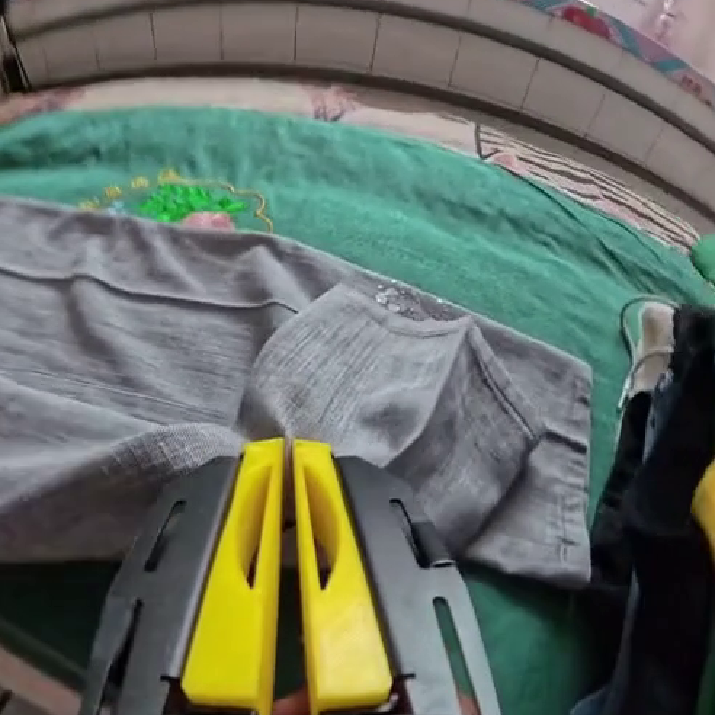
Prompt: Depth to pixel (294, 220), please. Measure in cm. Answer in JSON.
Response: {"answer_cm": 59.4}

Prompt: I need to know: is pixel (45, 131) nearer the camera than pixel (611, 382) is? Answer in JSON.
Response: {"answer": false}

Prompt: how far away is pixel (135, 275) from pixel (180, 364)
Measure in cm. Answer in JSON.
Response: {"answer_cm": 15.7}

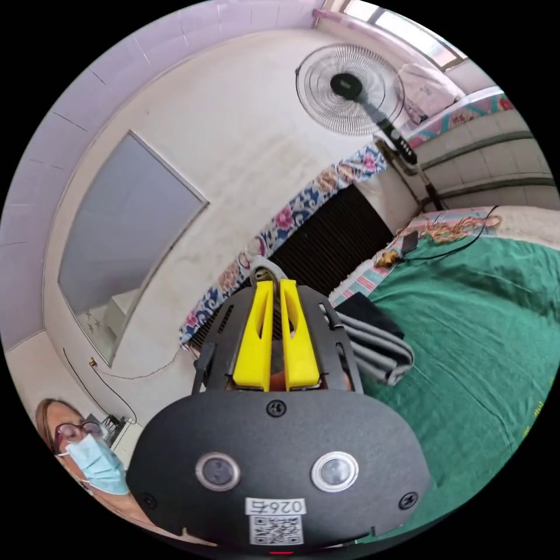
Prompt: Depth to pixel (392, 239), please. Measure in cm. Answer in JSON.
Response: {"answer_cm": 126.5}

